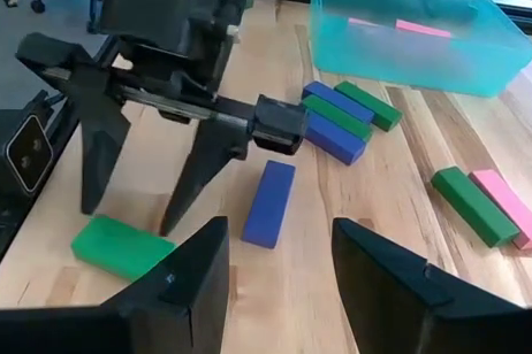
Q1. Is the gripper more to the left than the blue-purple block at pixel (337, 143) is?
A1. yes

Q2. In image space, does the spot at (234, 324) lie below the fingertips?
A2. yes

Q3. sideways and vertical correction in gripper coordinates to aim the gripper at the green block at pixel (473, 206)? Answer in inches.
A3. right 7in / down 3in

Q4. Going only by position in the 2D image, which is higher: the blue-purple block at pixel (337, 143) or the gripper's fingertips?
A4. the blue-purple block at pixel (337, 143)

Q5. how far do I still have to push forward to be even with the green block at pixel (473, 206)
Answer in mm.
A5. roughly 182mm

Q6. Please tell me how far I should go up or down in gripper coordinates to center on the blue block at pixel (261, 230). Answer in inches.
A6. down 3in

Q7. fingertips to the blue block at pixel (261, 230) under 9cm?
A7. no

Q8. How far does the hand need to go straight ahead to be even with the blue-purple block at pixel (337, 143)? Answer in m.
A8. roughly 0.23m

